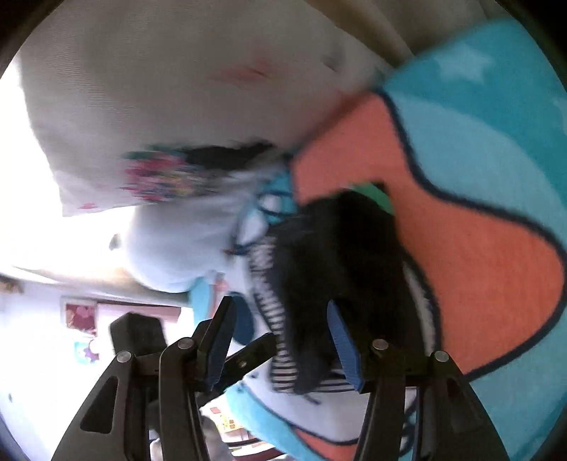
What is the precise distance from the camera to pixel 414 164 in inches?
4.94

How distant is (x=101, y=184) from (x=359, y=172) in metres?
0.210

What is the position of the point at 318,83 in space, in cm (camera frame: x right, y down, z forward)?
(2.6, -10.6, 11.7)

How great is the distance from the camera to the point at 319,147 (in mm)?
199

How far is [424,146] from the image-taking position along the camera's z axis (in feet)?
0.389

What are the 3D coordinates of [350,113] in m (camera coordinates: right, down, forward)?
(0.064, -0.118, 0.168)

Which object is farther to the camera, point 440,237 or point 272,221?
point 272,221

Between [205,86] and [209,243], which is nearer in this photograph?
[205,86]

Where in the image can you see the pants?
[336, 270]

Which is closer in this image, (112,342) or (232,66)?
(232,66)

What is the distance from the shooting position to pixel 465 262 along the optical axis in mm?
96

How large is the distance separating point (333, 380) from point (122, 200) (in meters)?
0.248

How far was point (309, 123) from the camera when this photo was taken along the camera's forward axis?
6.37 inches

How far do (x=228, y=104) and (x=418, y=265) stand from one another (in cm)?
15.5

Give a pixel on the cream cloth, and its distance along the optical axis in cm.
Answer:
(159, 88), 7.7 cm

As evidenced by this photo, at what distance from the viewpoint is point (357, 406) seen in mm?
133

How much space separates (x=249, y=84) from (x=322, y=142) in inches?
4.49

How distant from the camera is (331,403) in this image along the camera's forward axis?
154 millimetres

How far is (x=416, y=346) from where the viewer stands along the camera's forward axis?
0.354ft
